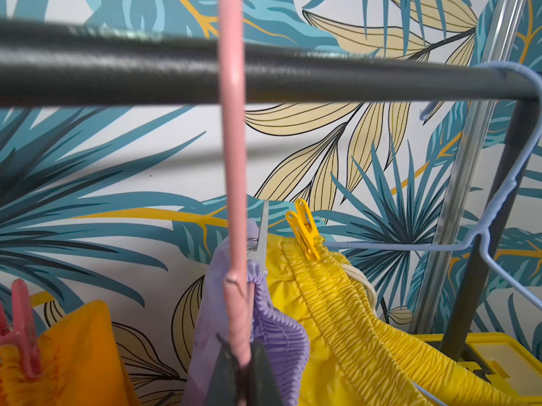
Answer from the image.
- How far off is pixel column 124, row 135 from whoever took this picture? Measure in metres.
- It's roughly 0.323 metres from the lens.
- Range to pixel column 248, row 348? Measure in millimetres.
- Around 84 millimetres.
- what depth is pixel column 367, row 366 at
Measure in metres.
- It's roughly 0.259 metres from the lens.
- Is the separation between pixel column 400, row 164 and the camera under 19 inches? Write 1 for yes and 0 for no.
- 0
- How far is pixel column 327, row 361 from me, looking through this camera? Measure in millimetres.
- 268 millimetres from the camera.
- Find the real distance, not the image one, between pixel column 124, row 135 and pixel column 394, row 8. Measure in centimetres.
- About 46.2 centimetres apart.
